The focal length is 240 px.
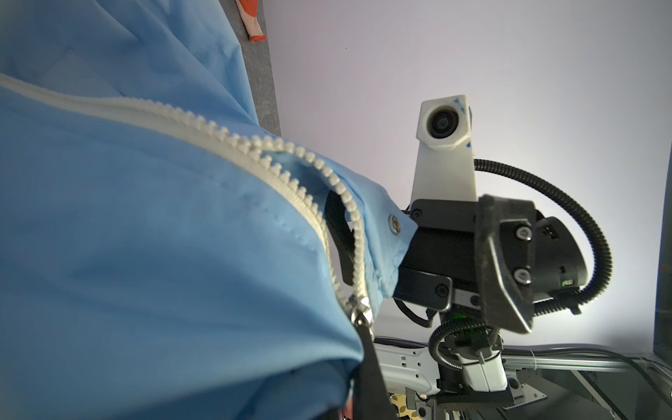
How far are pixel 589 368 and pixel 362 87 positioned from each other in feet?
3.035

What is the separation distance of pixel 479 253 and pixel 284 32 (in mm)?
731

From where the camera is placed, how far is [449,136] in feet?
0.566

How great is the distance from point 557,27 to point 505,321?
732 millimetres

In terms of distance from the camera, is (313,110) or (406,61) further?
(313,110)

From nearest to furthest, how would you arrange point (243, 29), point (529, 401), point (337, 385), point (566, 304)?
point (337, 385) → point (566, 304) → point (243, 29) → point (529, 401)

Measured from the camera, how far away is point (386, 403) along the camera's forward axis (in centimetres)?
5.9

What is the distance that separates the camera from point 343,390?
0.063 meters

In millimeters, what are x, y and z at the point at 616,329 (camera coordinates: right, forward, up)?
(754, 642, -313)

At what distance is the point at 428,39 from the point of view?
22.99 inches

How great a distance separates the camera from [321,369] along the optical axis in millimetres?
68

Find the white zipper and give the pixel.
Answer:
(217, 139)

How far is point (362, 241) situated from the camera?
0.100m

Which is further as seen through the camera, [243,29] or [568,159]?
[568,159]

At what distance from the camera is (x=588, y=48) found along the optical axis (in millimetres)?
535

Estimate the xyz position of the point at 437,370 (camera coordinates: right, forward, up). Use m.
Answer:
(0.175, 0.425, -0.276)

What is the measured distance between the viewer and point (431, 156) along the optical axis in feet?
0.588

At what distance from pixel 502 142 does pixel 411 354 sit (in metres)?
0.527
